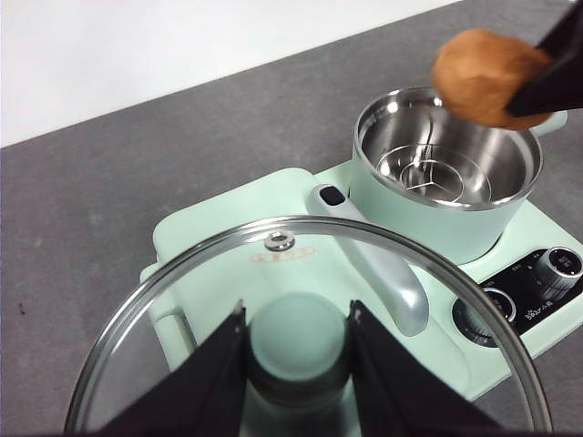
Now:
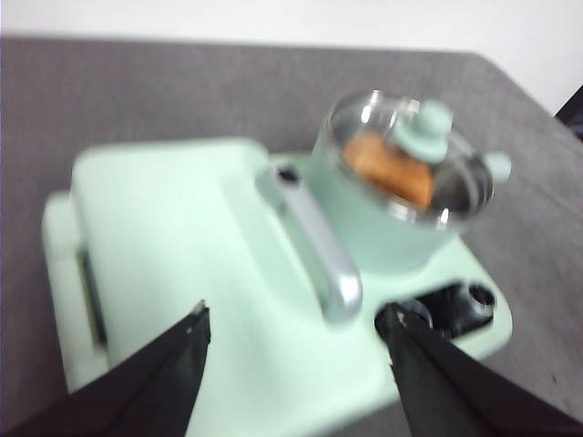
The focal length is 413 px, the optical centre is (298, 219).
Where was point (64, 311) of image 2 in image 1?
[176, 364]
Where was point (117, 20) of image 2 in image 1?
[159, 81]
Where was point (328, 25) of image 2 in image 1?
[349, 13]
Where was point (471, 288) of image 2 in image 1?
[551, 256]
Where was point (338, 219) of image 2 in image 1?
[392, 224]
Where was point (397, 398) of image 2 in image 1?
[496, 379]
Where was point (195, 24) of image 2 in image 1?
[225, 59]
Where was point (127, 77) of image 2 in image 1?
[180, 131]
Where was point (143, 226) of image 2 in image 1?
[220, 276]
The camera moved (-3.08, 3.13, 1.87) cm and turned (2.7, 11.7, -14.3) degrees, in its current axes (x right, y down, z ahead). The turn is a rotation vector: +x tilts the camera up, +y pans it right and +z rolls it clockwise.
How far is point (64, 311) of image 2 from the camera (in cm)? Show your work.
Same point in image 1: (176, 364)
Lens distortion: small
Without the rotation = (176, 364) rotated by (-2.7, -11.7, 14.3) degrees = (35, 351)
Disparity in y = 351 - 311 = 40 px
Pixels from centre = 351 - 219 = 132 px
Depth = (focal length · move down - pixels from centre · move ahead) / disparity = (413 · 3.13 - 132 · 1.87) / 40 = (1292.69 - 246.84) / 40 = 1045.85 / 40 = 26.1 cm
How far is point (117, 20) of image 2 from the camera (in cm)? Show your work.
Same point in image 1: (159, 81)
Lens distortion: small
Without the rotation = (159, 81) rotated by (-2.7, -11.7, 14.3) degrees = (102, 49)
Disparity in y = 49 - 20 = 29 px
Pixels from centre = 49 - 219 = -170 px
Depth = (focal length · move down - pixels from centre · move ahead) / disparity = (413 · 3.13 - (-170) · 1.87) / 29 = (1292.69 - (-317.9)) / 29 = 1610.59 / 29 = 55.5 cm
